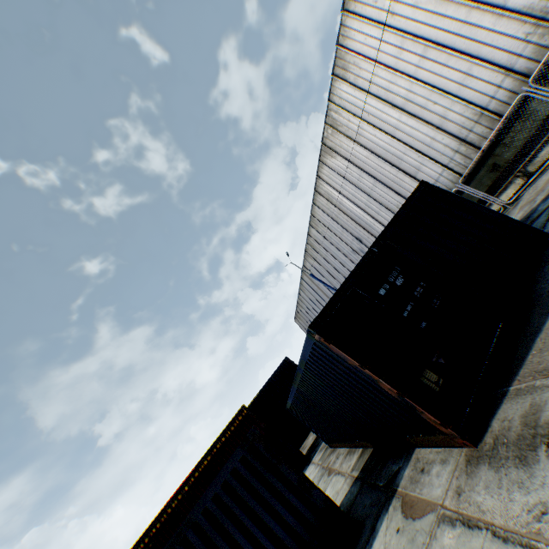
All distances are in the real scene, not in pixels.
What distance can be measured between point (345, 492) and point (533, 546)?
22.4ft

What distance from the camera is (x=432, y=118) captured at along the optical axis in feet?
44.2

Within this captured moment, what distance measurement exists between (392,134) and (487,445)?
16.0 metres

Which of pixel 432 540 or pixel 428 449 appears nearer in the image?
pixel 432 540

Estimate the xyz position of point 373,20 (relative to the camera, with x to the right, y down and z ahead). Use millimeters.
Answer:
(4774, -12255, 13227)

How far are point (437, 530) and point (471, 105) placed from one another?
14904 millimetres

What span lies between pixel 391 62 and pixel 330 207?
36.1ft

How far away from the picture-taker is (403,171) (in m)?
16.2

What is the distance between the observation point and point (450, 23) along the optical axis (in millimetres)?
11078

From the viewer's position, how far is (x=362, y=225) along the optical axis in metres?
21.5

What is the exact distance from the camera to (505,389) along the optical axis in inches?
167

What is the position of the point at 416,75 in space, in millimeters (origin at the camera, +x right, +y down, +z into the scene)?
(6736, -9462, 13023)

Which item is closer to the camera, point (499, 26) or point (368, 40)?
point (499, 26)

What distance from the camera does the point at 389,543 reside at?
15.0 ft

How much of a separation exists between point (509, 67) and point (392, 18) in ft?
18.6

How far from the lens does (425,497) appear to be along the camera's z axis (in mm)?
4438

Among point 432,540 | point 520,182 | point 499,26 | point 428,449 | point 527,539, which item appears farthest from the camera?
point 520,182

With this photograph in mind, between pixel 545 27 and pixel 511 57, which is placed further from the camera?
pixel 511 57

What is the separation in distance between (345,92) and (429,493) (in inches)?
746

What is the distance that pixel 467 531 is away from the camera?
328 centimetres

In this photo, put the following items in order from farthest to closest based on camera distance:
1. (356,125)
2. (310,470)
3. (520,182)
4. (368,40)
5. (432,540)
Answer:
(356,125) > (310,470) > (368,40) > (520,182) > (432,540)

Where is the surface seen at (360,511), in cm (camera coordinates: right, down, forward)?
(198, 545, 631)

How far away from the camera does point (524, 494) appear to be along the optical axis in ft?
9.50
